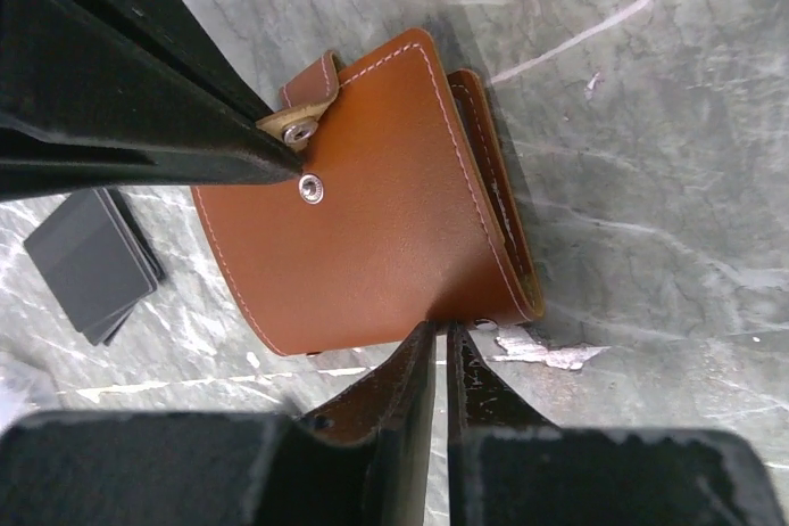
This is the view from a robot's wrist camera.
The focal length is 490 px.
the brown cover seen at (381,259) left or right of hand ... Left
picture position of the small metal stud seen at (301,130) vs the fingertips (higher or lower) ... Higher
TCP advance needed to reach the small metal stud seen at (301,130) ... 0.033 metres
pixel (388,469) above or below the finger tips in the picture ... Below
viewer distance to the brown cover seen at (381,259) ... 0.143 metres
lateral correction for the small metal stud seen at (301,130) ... Left 0.038 metres
